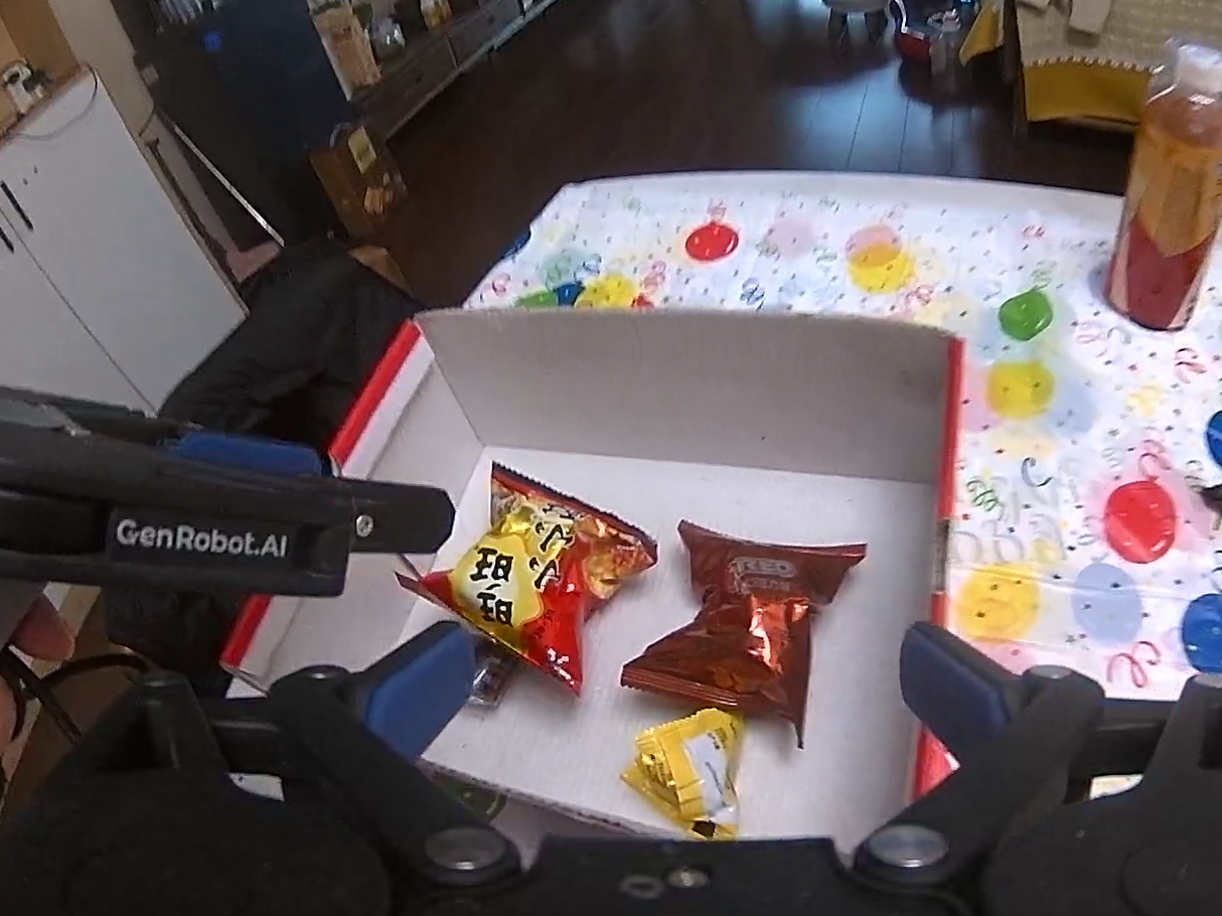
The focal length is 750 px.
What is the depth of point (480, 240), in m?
1.964
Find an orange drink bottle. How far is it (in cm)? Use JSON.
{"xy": [1176, 194], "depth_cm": 34.5}
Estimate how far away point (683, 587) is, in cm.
37.3
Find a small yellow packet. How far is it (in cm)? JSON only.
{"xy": [689, 769], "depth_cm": 28.2}
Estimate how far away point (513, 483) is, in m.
0.374
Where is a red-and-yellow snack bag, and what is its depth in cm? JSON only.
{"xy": [530, 587], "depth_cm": 32.2}
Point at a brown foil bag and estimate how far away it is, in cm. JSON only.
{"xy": [746, 628], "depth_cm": 30.2}
